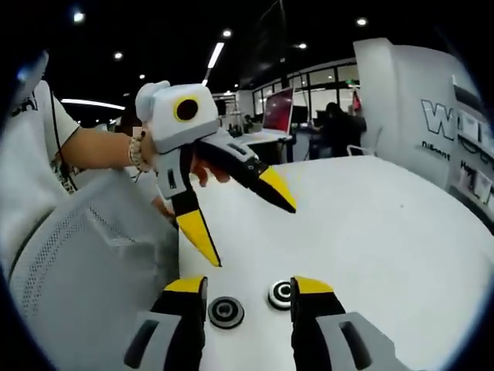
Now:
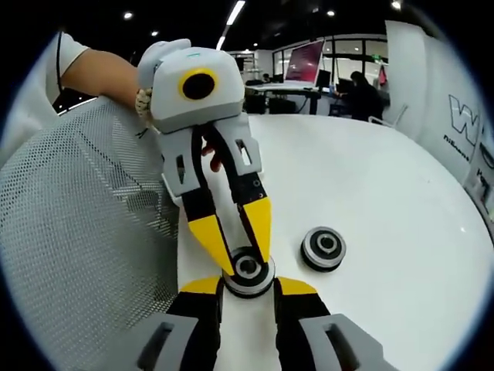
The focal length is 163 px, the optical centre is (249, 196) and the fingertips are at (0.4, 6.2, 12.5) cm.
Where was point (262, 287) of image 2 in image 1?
[235, 322]
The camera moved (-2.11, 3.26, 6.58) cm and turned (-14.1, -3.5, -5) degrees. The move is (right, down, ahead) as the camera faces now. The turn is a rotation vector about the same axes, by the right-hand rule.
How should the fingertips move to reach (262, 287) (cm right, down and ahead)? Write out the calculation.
Same point in image 1: (235, 322)
Lens distortion: too large to triangulate
Estimated depth ≈ 10.8 cm
Right of the camera ≈ 1.0 cm
Down from the camera ≈ 6.8 cm
From the fingertips = (right, down, depth) − fingertips = (1.0, 6.8, 10.8) − (0.4, 6.2, 12.5) = (0.6, 0.6, -1.7) cm
Between the fingers? yes
